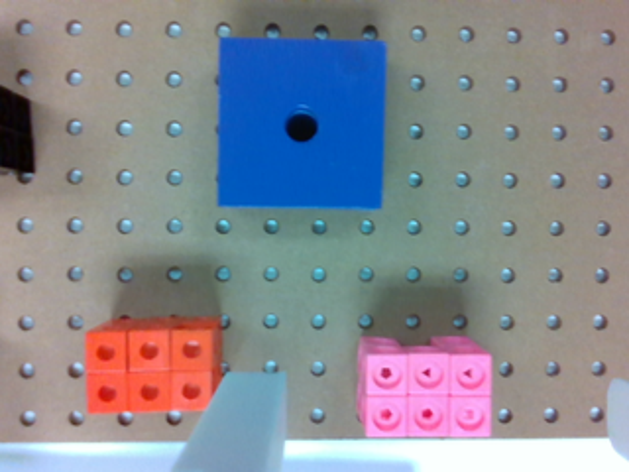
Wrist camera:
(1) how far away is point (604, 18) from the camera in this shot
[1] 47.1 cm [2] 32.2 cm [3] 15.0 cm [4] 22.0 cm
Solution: [2]
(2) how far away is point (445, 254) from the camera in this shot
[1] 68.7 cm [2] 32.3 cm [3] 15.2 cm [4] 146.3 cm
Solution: [2]
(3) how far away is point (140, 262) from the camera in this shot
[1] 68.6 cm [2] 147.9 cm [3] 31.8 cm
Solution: [3]
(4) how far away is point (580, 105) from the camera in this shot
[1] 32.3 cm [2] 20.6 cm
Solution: [1]
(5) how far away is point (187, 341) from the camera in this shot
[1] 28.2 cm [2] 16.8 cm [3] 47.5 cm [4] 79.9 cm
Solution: [1]
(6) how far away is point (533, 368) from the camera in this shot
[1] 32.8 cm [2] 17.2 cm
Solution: [1]
